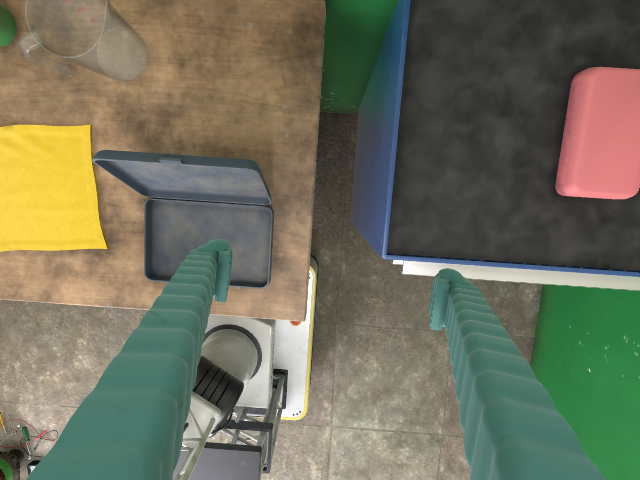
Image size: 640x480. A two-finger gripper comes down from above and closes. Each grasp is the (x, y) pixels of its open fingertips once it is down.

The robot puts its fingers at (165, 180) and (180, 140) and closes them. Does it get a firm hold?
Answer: Yes

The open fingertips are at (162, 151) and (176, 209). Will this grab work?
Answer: Yes

